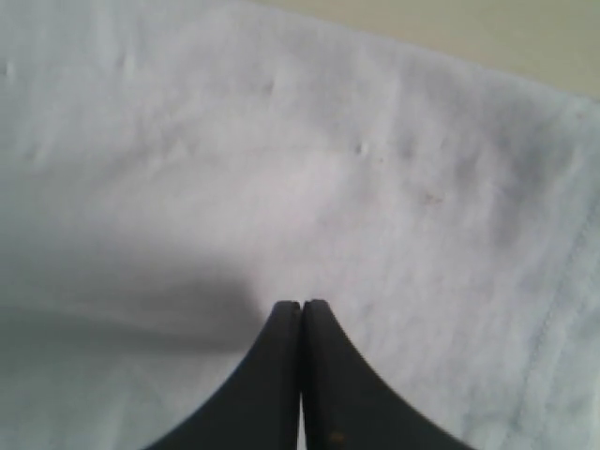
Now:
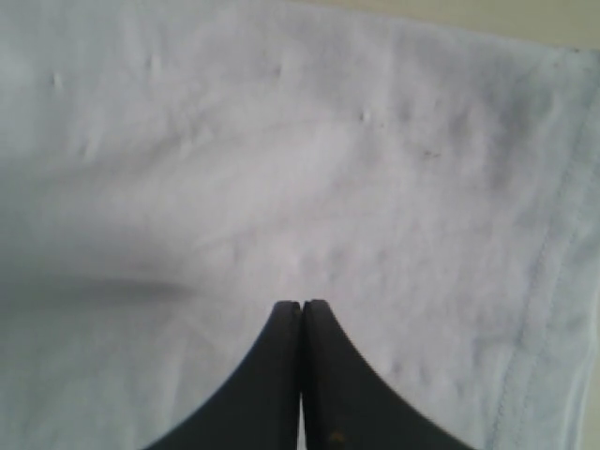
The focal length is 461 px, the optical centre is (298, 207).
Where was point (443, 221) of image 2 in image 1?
[440, 276]
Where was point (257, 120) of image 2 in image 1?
[241, 140]
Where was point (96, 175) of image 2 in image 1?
[42, 186]
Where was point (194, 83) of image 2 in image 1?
[173, 91]
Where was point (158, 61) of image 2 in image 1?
[134, 61]
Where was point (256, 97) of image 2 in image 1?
[242, 113]
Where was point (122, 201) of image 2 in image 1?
[71, 218]
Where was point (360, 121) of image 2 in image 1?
[357, 153]
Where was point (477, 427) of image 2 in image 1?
out of view
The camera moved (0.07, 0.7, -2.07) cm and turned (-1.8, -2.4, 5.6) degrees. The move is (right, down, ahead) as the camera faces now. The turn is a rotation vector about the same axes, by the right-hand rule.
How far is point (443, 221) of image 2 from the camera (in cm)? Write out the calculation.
In image 1: (440, 276)
Lens distortion: small
With the camera's turn undone = (440, 276) rotated by (1.8, 2.4, -5.6) degrees = (466, 247)
Shift in y = 247 - 221 = 26 px
Pixels from centre = 247 - 207 = 40 px
Depth = (focal length * move down - pixels from centre * move ahead) / shift = (461 * 0.7 - 40 * (-2.07)) / 26 = (322.7 - (-82.8)) / 26 = 405.5 / 26 = 15.6 cm
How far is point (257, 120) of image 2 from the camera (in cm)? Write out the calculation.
In image 1: (241, 140)
Lens distortion: small
With the camera's turn undone = (241, 140) rotated by (1.8, 2.4, -5.6) degrees = (253, 130)
Shift in y = 130 - 120 = 10 px
Pixels from centre = 130 - 207 = -77 px
Depth = (focal length * move down - pixels from centre * move ahead) / shift = (461 * 0.7 - (-77) * (-2.07)) / 10 = (322.7 - 159.39) / 10 = 163.31 / 10 = 16.3 cm
